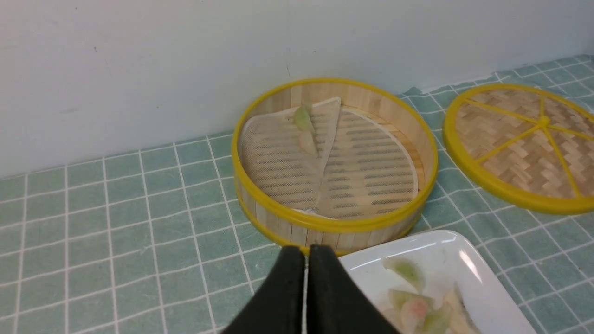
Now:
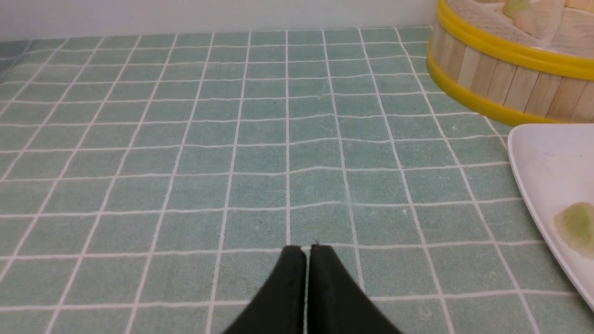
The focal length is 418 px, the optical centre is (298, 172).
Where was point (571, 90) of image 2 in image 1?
[331, 238]
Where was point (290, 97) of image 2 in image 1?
[114, 256]
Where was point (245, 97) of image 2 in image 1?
[70, 266]
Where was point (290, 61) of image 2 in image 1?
[111, 203]
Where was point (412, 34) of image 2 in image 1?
[223, 146]
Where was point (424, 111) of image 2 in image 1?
[233, 249]
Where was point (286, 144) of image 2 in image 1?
[114, 322]
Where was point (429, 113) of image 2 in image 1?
[238, 251]
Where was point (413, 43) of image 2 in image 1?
[224, 158]
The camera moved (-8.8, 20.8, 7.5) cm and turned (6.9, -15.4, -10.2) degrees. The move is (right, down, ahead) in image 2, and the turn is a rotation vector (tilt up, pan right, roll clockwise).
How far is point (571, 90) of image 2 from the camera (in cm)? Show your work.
Match in image 1: (331, 238)
Lens distortion: small
With the camera's turn undone = (331, 238) rotated by (-6.9, 15.4, 10.2) degrees = (433, 312)
Shift in y = 312 - 90 = 222 px
Pixels from centre = 312 - 172 = 140 px
Depth = (focal length · move down - pixels from centre · move ahead) / shift = (418 · 20.8 - 140 · 7.5) / 222 = (8694.4 - 1050) / 222 = 7644.4 / 222 = 34.4 cm
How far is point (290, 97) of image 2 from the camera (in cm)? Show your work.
Match in image 1: (114, 256)
Lens distortion: small
With the camera's turn undone = (114, 256) rotated by (-6.9, 15.4, 10.2) degrees = (218, 278)
Shift in y = 278 - 97 = 181 px
Pixels from centre = 278 - 172 = 106 px
Depth = (focal length · move down - pixels from centre · move ahead) / shift = (418 · 20.8 - 106 · 7.5) / 181 = (8694.4 - 795) / 181 = 7899.4 / 181 = 43.6 cm
